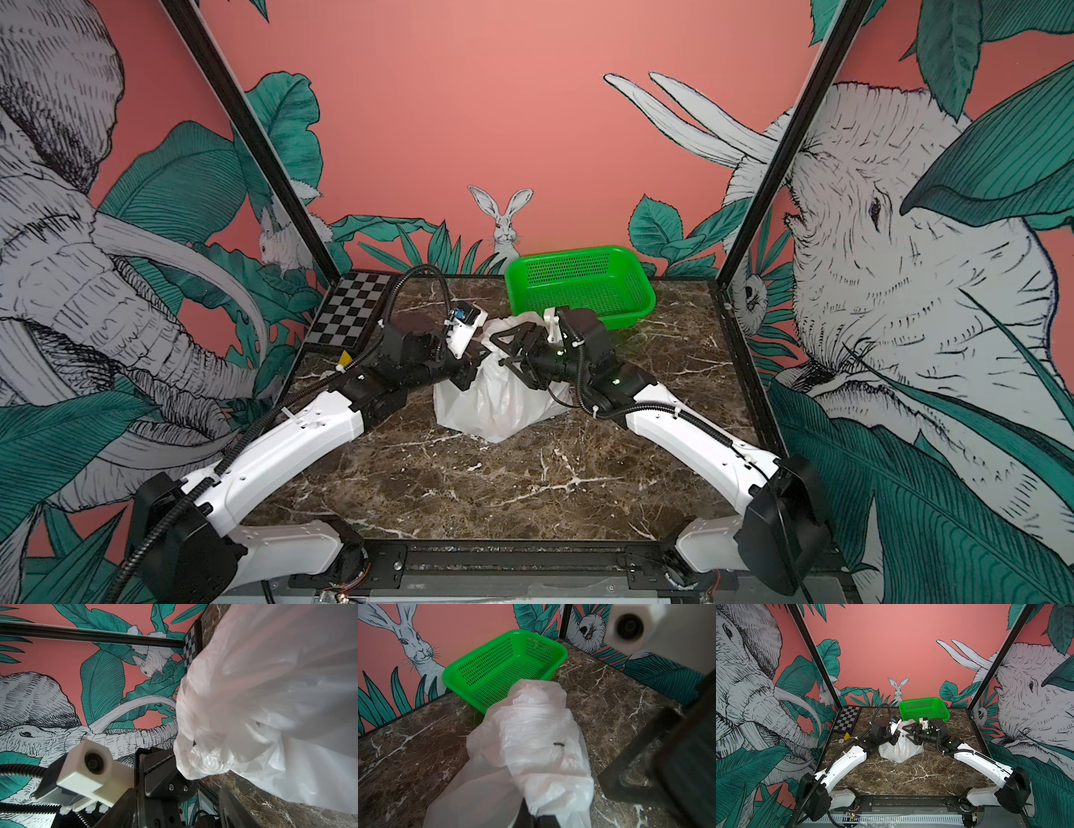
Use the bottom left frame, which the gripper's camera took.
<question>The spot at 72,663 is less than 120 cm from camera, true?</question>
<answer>Yes.</answer>
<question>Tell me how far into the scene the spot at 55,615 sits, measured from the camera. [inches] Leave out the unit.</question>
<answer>19.8</answer>
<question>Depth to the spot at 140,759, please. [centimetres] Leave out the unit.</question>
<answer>17.3</answer>
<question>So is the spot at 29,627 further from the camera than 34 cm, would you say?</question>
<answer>Yes.</answer>
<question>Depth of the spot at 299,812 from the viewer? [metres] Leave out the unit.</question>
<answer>0.257</answer>
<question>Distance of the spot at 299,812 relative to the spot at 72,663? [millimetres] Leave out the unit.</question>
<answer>902</answer>
